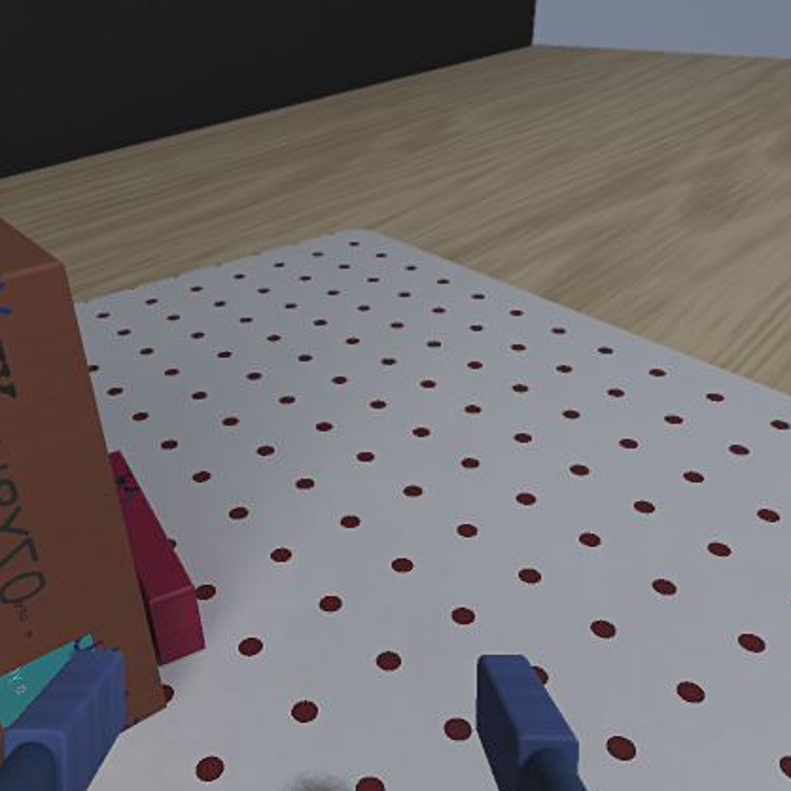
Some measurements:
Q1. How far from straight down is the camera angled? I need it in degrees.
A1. 60

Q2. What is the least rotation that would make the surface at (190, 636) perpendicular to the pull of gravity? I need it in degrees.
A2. 90

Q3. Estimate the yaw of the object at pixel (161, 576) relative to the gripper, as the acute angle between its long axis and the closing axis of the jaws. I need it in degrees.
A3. 62

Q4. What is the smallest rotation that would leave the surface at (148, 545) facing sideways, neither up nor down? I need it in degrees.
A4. 90

